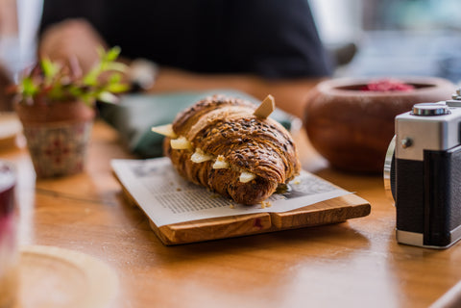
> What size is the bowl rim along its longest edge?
At its longest, the bowl rim measures roughly 12.7 cm.
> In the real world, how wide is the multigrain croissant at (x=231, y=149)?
Width-wise, the multigrain croissant at (x=231, y=149) comes in at 7.2 cm.
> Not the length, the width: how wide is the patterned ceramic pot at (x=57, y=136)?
In reality, the patterned ceramic pot at (x=57, y=136) is 6.9 cm wide.
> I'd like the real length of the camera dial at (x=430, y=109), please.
The span of the camera dial at (x=430, y=109) along its longest direction is 2.4 cm.
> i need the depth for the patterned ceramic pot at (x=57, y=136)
The range from the camera to the patterned ceramic pot at (x=57, y=136) is 74.4 cm.
